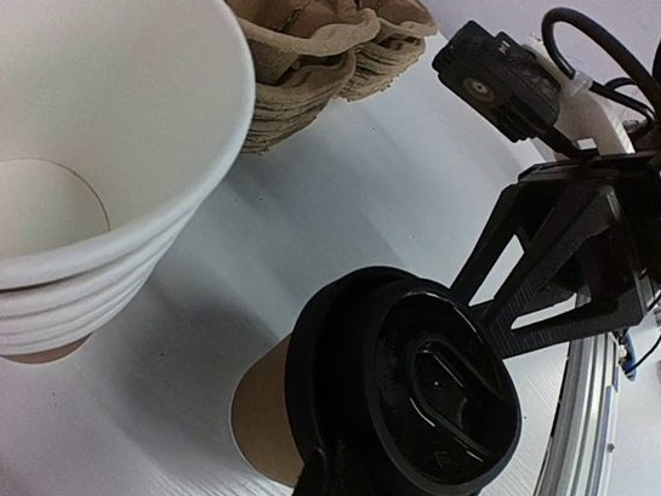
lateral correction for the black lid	right
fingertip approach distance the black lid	1.0 inches
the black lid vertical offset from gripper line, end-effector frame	up 0.4 inches
